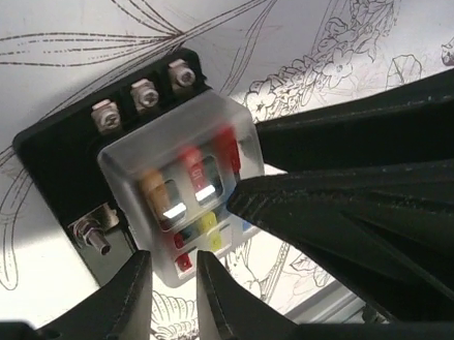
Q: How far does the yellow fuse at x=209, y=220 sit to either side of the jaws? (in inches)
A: right: 0.7 in
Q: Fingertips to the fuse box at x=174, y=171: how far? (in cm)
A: 3.7 cm
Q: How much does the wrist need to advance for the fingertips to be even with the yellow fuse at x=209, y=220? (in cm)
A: 0.8 cm
